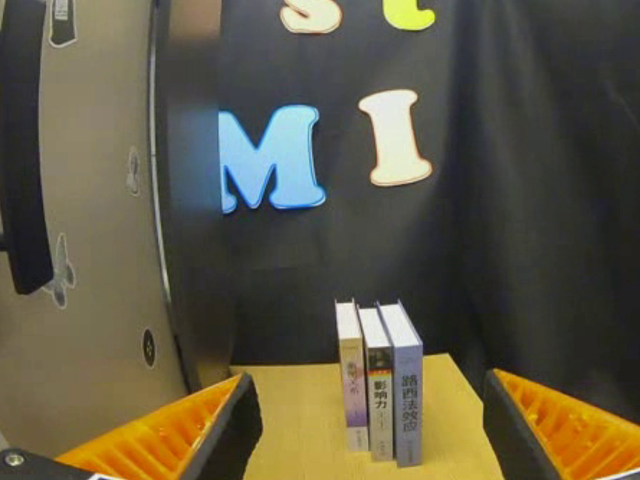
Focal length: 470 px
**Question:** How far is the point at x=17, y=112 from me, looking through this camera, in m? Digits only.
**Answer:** 0.156

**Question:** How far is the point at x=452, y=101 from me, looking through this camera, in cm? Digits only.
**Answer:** 122.5

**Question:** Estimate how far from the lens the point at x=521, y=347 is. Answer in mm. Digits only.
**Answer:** 1050

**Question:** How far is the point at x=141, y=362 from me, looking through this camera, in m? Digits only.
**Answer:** 0.420

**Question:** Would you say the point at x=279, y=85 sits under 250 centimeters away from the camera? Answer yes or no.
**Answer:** Yes

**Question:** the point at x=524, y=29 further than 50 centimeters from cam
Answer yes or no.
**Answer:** Yes

